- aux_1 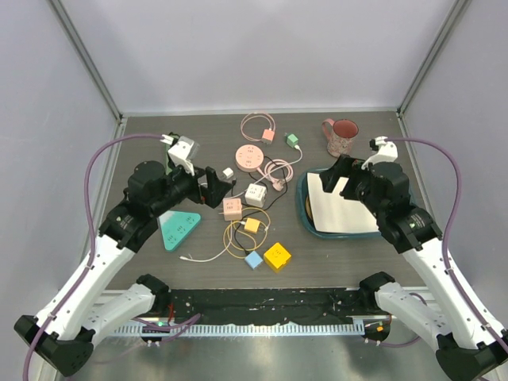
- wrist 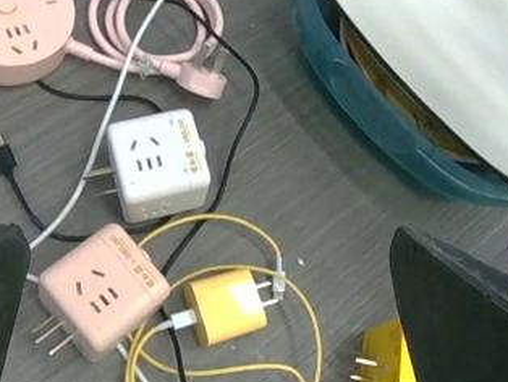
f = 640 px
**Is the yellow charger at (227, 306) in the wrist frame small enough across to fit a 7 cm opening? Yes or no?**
Yes

